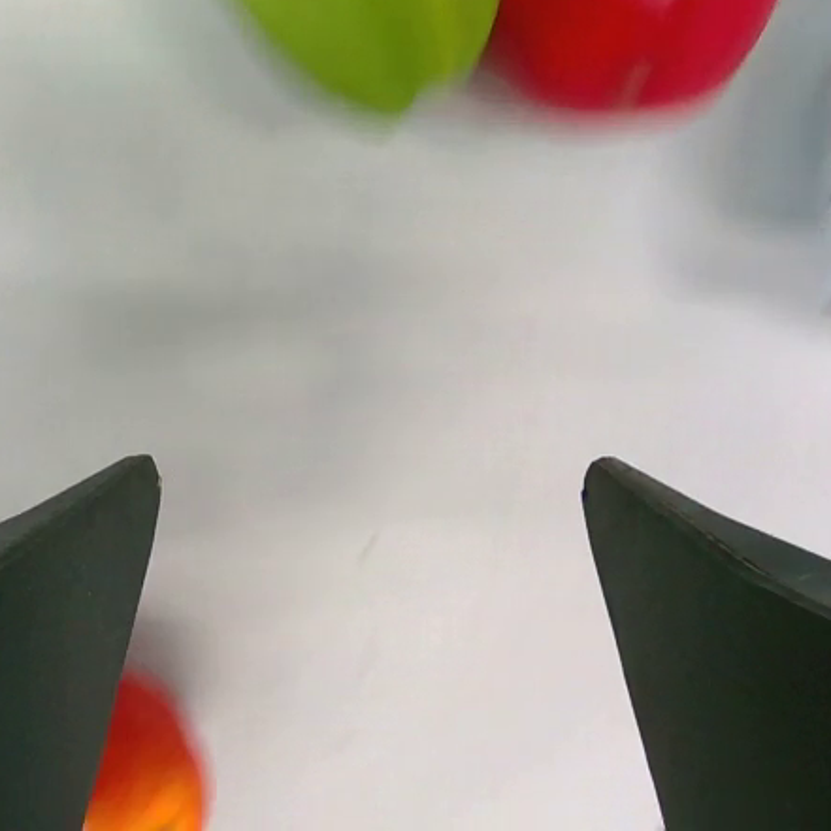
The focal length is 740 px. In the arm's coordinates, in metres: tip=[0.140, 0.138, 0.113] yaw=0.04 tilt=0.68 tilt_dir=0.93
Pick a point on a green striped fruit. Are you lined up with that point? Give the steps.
Green striped fruit: pixel (381, 12)
Spot straight below the gripper: (229, 334)
Gap right in the image ≈ 0.005 m
Gap up in the image ≈ 0.084 m
Image right, in the arm's axes = (cos(yaw), sin(yaw)) = (cos(0.04), sin(0.04)) = (0.999, 0.040)
Image up, in the arm's axes = (-sin(yaw), cos(yaw)) = (-0.040, 0.999)
Move = gap right × image right + gap up × image up = 0.005 × (0.999, 0.040) + 0.084 × (-0.040, 0.999) = (0.002, 0.084) m
Target = tip + move = (0.140, 0.138) + (0.002, 0.084) = (0.142, 0.222) m
Length of the move = √(0.002² + 0.084²) = 0.084 m
Lined up (within 0.02 m)? 0.084 ≥ 0.02, so no
